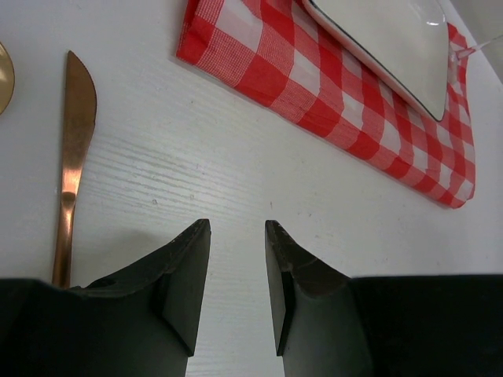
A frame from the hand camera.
Q: A person stands in front of the camera, facing it. Which of their hands, right or left, is nearer to the small white rectangular plate at (x=398, y=37)? Return JSON.
A: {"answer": "left"}
Q: Which side edge of the frame is the small white rectangular plate at (x=398, y=37) farthest from: right or left? Return JSON.
A: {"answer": "left"}
